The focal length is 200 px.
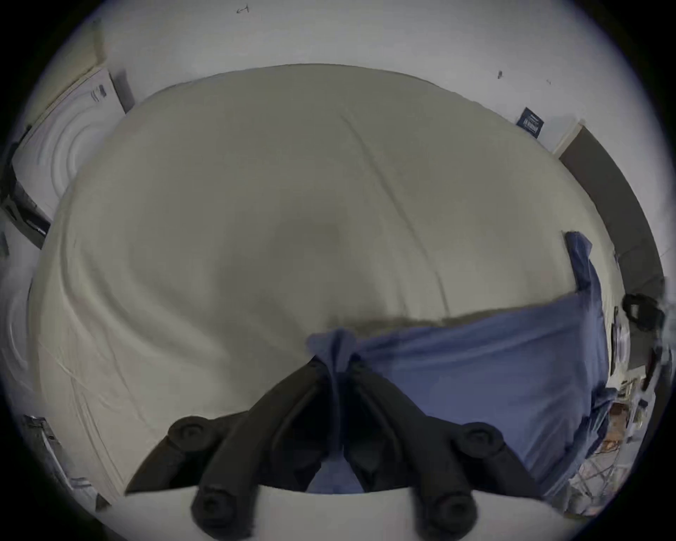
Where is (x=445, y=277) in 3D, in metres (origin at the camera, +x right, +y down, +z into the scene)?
(0.084, 0.005, 0.144)

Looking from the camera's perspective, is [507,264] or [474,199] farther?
[474,199]

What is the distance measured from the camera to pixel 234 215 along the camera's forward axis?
146 millimetres

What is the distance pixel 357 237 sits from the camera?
148 mm

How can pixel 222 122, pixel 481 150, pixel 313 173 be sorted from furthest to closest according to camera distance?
pixel 481 150
pixel 222 122
pixel 313 173

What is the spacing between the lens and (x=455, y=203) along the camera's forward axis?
0.580 feet

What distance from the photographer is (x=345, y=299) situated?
0.132 meters

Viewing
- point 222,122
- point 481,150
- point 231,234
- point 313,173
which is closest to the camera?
point 231,234

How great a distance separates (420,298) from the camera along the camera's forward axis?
5.33 inches

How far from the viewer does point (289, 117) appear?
21.5 cm

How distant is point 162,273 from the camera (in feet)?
0.402

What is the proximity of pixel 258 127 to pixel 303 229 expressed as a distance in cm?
17.9

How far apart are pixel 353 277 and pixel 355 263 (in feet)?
0.035

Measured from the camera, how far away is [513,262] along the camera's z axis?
0.160 metres

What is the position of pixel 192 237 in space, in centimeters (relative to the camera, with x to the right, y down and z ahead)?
(-12.1, -2.8, 13.6)

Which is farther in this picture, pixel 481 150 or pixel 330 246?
pixel 481 150

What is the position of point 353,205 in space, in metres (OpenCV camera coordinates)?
(0.013, -0.054, 0.159)

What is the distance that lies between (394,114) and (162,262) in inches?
14.25

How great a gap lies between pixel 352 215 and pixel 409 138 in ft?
0.549

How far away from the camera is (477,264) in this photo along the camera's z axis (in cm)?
15.2

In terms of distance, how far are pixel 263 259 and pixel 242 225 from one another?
0.037 meters

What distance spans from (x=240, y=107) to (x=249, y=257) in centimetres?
29.0

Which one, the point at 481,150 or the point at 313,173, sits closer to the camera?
the point at 313,173
